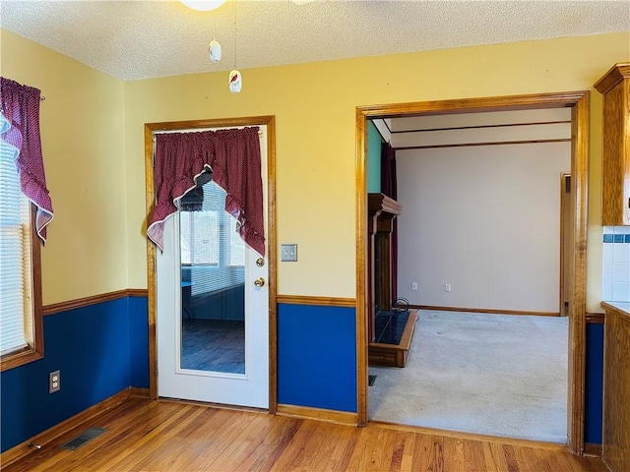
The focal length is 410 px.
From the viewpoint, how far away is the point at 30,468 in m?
2.22

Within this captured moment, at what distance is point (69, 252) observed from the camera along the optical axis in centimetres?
269

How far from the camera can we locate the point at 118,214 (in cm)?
310

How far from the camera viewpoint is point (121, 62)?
2787mm

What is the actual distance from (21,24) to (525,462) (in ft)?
12.0

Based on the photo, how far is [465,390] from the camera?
3318mm

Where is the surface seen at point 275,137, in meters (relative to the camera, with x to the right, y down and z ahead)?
(-0.27, -0.68, 2.83)

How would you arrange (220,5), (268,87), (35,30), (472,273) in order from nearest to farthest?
(220,5)
(35,30)
(268,87)
(472,273)

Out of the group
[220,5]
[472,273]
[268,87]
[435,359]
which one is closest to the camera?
[220,5]

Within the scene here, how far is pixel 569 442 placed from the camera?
244 centimetres

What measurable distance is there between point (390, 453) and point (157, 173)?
8.06 feet

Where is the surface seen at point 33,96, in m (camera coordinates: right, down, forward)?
(-1.62, -0.80, 2.37)

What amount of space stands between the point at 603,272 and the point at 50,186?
132 inches

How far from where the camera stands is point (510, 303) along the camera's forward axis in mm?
5973

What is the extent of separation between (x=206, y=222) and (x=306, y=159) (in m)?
0.88

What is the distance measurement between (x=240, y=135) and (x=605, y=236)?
235 cm

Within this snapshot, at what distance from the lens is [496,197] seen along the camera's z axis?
19.6ft

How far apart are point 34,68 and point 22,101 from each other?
0.30 meters

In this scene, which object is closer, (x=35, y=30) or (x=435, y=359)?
(x=35, y=30)

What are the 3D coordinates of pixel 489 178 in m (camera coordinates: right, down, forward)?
(2.54, -0.84, 5.98)

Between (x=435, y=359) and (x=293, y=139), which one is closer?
(x=293, y=139)

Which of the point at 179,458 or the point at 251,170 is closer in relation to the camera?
the point at 179,458

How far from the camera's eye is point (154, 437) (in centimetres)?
256
